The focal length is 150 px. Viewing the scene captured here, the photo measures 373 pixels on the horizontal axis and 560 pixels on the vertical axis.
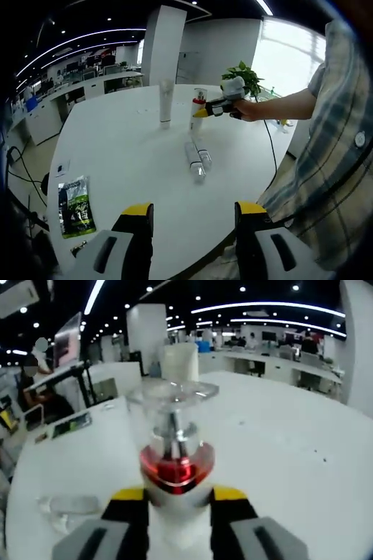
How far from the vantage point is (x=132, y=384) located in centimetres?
199.5

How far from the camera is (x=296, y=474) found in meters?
0.19

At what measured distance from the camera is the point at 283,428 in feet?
1.05

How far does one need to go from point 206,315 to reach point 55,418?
591.9cm

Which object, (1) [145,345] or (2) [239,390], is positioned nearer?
(2) [239,390]

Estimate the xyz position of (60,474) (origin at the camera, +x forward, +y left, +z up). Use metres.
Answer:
(0.205, 0.249, -0.111)

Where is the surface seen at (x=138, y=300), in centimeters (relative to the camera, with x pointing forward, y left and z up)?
(335.7, 144.0, 368.8)

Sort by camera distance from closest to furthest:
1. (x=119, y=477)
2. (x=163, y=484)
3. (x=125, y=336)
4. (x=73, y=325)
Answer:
(x=163, y=484), (x=119, y=477), (x=73, y=325), (x=125, y=336)

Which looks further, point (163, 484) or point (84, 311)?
point (84, 311)

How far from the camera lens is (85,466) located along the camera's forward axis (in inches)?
9.26

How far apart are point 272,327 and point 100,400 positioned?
5930 mm

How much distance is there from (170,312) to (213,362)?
11.877 feet

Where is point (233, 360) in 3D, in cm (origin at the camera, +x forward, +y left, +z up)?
(253.7, -87.8, 109.1)

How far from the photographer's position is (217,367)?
250.5cm

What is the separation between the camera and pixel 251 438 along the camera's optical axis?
11.69 inches

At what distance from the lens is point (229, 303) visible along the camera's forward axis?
3.78 m

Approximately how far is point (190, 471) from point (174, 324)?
18.982 feet

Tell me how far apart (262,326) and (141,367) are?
4703 mm

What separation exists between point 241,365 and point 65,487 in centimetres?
310.9

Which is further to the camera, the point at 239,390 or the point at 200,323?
the point at 200,323

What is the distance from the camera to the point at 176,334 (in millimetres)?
4831

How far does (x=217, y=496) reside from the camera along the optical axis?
0.09 metres

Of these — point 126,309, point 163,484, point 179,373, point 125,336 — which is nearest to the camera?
point 163,484
